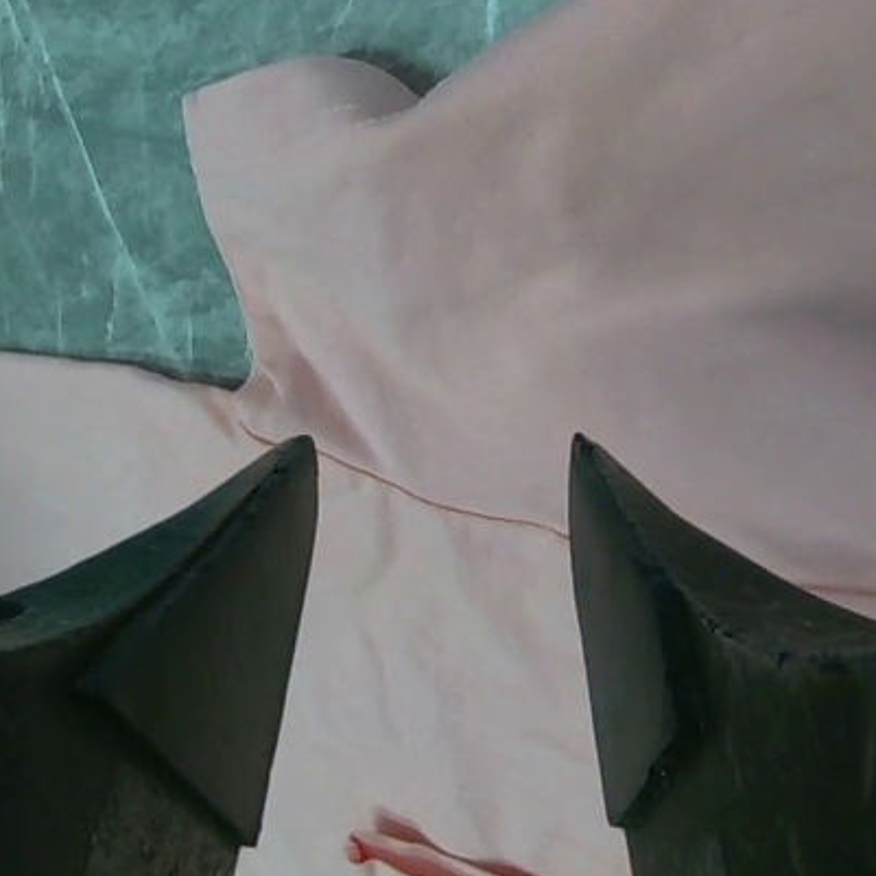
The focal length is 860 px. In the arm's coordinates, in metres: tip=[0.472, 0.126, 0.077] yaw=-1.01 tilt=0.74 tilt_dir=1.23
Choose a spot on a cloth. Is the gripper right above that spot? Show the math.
Cloth: at (741, 226)
Spot straight below the gripper: (576, 363)
Gap right in the image ≈ 0.034 m
Gap up in the image ≈ 0.034 m
Image right, in the arm's axes = (cos(yaw), sin(yaw)) = (cos(-1.01), sin(-1.01)) = (0.532, -0.847)
Image up, in the arm's axes = (-sin(yaw), cos(yaw)) = (0.847, 0.532)
Move = gap right * image right + gap up * image up = 0.034 * (0.532, -0.847) + 0.034 * (0.847, 0.532) = (0.047, -0.011) m
New position = tip + move = (0.472, 0.126) + (0.047, -0.011) = (0.519, 0.115) m
Length of the move = sqrt(0.047^2 + (-0.011)^2) = 0.048 m
Lined up (within 0.02 m)? 0.048 >= 0.02, so no
